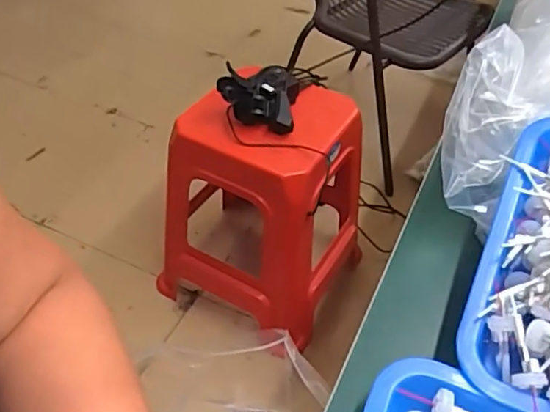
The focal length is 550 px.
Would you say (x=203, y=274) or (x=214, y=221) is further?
(x=214, y=221)

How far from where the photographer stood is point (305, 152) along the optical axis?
0.988 meters

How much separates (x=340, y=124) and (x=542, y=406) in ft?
2.875

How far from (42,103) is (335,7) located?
107.7cm

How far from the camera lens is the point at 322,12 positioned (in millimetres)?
1565

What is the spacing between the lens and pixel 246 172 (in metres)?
0.988

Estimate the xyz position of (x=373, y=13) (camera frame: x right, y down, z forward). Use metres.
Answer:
(0.243, -0.477, 1.374)

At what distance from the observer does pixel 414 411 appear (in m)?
0.356

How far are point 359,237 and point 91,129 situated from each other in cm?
100.6

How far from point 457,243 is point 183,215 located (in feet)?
2.457

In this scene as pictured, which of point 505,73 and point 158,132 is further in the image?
point 158,132

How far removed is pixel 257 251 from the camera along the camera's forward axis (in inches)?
58.01

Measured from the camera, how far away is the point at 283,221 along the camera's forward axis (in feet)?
3.485

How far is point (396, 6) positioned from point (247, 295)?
3.658ft

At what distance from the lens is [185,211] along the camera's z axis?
3.792 ft

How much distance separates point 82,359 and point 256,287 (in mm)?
839

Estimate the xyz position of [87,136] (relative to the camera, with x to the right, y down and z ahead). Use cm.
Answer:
(-63.8, -23.6, 186.7)

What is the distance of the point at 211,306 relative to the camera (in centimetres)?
128.4

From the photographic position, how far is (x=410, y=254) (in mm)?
496

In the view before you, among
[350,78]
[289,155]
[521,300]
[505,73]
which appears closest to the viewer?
[521,300]

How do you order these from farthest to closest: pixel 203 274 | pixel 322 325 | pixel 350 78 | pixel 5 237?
pixel 350 78 > pixel 322 325 > pixel 203 274 > pixel 5 237

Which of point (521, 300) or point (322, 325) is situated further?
point (322, 325)

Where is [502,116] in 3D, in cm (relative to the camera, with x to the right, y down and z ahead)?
(19.9, -7.9, 48.7)
